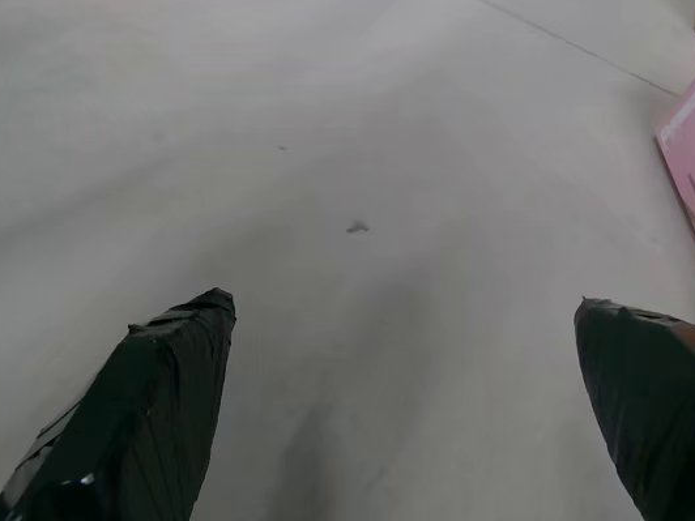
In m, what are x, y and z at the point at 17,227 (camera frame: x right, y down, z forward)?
(-0.109, -0.011, 0.169)

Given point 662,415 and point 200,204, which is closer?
point 662,415

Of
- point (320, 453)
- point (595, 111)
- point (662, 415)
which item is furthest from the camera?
point (595, 111)

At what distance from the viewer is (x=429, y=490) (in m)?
0.127

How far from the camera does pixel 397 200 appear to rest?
7.88 inches

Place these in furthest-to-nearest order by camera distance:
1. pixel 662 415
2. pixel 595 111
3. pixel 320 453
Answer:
pixel 595 111
pixel 320 453
pixel 662 415

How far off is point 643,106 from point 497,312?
17.9 centimetres

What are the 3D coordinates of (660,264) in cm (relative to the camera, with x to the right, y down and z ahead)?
(12.2, 0.2, 19.8)

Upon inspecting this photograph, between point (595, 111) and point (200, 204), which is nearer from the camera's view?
point (200, 204)

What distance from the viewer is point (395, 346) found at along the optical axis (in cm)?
15.5

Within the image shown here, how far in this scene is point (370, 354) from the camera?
15.2 cm

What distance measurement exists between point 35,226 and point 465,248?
0.486ft

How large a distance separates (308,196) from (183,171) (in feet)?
0.160

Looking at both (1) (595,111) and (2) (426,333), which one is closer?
(2) (426,333)

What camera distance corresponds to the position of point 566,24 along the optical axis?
0.319m

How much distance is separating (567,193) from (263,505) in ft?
0.567

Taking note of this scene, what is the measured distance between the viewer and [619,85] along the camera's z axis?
28.0 centimetres

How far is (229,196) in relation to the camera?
0.624 ft

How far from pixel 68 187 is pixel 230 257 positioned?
0.067 metres

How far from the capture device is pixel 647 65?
0.298 m

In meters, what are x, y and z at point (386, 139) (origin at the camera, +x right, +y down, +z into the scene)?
(0.017, -0.053, 0.224)

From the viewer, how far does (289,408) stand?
0.137 metres

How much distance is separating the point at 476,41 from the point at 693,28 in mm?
161
